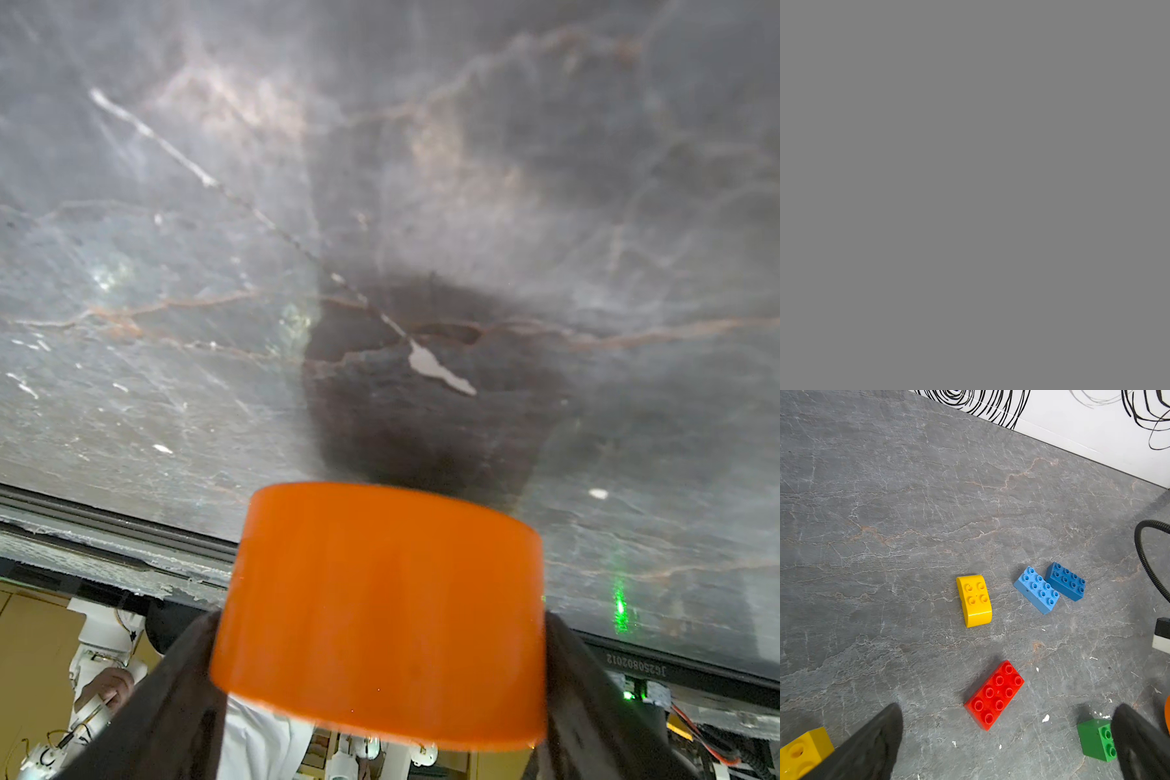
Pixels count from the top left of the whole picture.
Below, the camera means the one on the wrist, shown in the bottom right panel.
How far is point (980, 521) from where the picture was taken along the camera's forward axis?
34.4 cm

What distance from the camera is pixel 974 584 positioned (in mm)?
278

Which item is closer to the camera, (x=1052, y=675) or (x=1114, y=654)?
(x=1052, y=675)

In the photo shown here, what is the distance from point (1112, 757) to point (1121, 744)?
0.675 feet

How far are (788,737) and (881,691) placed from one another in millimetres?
68

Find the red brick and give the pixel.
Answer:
(995, 693)

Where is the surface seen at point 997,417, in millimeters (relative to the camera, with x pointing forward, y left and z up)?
(484, -52, 348)

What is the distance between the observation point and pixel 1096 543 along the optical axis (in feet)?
1.349

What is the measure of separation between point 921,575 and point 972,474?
0.659ft

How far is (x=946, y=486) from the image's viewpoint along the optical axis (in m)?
0.352

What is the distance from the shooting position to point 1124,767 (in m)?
0.076

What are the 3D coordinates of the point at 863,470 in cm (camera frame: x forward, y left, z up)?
(32.1, 14.5, 14.4)

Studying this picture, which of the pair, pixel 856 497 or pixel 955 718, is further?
pixel 856 497

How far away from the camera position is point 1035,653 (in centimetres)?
28.4

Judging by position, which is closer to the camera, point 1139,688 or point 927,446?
point 1139,688

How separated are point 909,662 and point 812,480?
9.24 inches

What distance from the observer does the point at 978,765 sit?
221mm

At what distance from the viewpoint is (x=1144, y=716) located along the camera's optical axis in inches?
11.43
